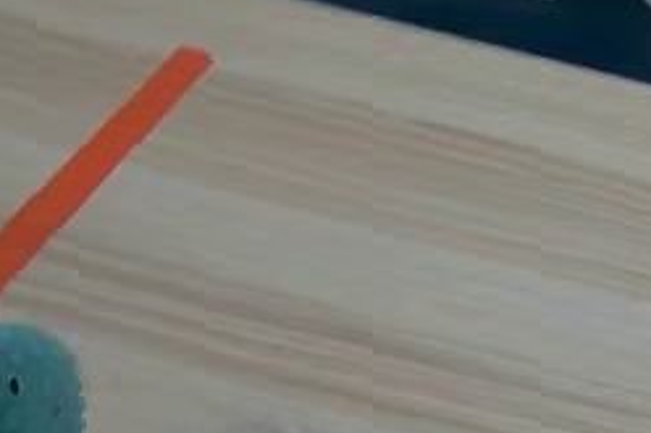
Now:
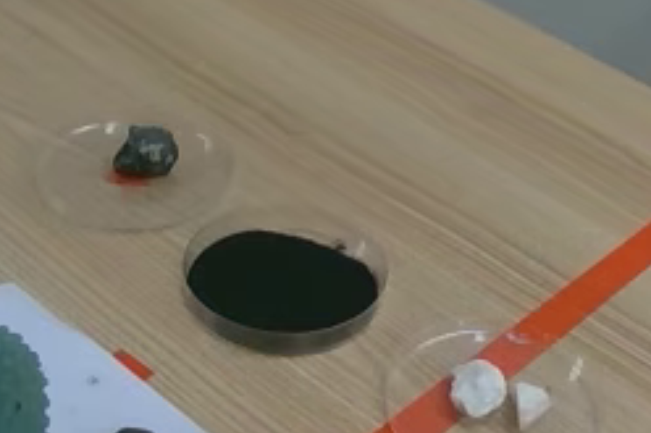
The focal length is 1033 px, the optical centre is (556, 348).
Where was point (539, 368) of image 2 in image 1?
out of view
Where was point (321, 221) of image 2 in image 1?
out of view
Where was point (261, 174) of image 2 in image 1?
out of view
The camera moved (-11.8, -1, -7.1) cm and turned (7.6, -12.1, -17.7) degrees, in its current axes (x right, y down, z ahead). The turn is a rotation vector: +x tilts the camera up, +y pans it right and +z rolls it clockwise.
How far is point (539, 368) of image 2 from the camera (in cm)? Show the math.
Match in image 1: out of view, so can't triangulate
Depth by eye ≈ 45.6 cm
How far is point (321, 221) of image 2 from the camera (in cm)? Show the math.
Match in image 1: out of view, so can't triangulate
Depth by eye ≈ 50.1 cm
